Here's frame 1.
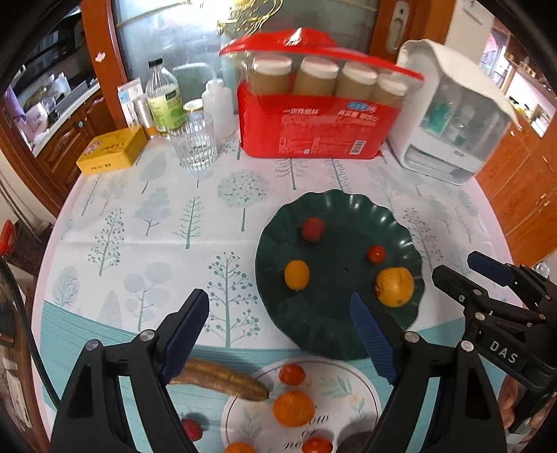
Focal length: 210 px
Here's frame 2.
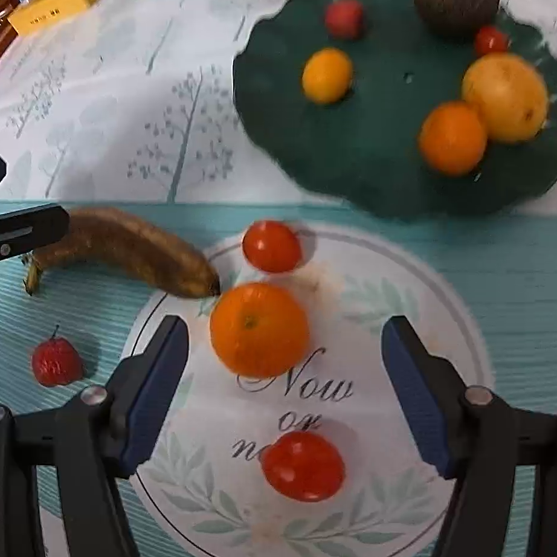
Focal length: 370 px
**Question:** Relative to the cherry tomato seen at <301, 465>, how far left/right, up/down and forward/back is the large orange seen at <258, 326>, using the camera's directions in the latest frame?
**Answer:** left: 0.7 in / up: 2.3 in / forward: 0.8 in

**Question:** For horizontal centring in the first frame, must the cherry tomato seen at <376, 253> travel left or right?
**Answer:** left

